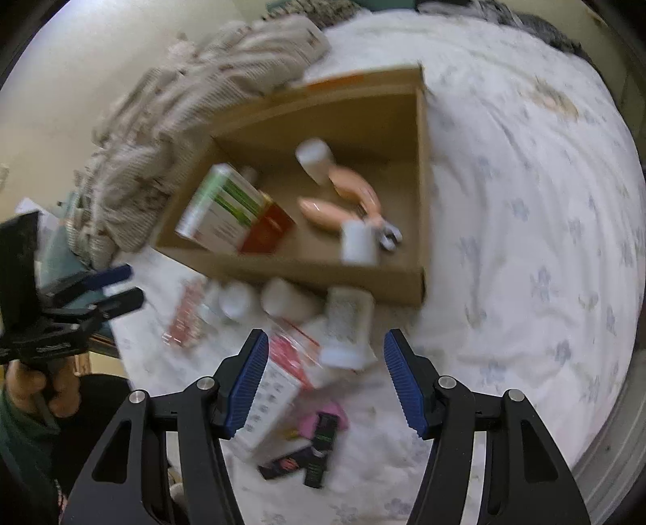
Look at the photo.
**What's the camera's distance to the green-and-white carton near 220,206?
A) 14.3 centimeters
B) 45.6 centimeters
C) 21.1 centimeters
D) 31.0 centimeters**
C) 21.1 centimeters

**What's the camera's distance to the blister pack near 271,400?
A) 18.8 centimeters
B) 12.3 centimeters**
A) 18.8 centimeters

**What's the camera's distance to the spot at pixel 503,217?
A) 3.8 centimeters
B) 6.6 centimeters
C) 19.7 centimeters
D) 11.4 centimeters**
C) 19.7 centimeters

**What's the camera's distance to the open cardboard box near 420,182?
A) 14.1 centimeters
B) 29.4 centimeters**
A) 14.1 centimeters

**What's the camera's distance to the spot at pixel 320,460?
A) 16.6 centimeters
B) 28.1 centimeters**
A) 16.6 centimeters

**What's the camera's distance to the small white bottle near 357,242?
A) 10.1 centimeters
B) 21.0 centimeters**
B) 21.0 centimeters

